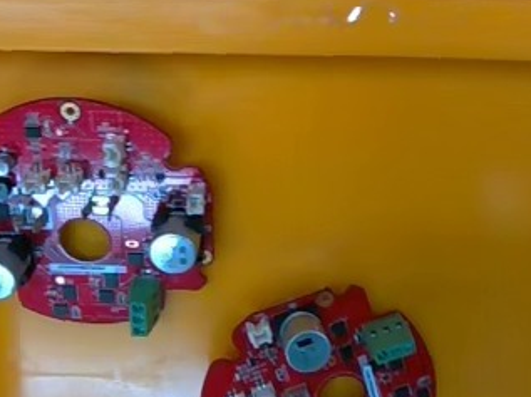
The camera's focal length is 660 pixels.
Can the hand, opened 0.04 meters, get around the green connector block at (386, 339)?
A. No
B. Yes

B

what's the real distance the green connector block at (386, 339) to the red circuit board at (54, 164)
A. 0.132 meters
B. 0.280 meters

A

